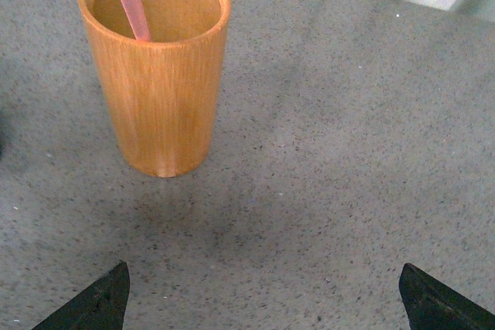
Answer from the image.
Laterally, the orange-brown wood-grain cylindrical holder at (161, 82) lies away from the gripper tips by 4.7 centimeters left.
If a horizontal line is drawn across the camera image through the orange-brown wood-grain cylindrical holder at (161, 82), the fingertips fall below it.
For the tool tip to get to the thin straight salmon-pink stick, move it 5.1 centimeters left, 5.9 centimeters up and 9.9 centimeters forward.
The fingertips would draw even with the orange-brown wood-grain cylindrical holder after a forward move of 11.2 centimeters.
